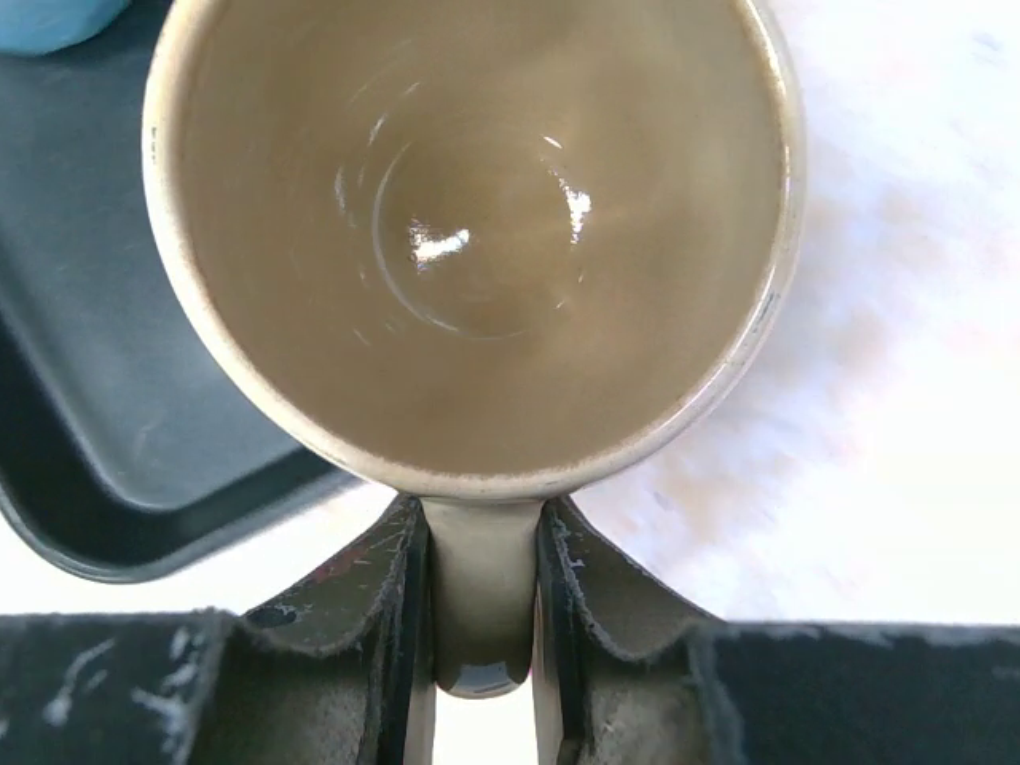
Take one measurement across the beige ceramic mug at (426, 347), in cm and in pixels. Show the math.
Real span ≈ 7.4 cm
Edge pixels: (209, 347), (756, 347)
Apparent span = 756 - 209 = 547 px
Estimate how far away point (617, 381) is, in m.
0.11
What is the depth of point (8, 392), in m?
0.21
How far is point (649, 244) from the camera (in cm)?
12.6
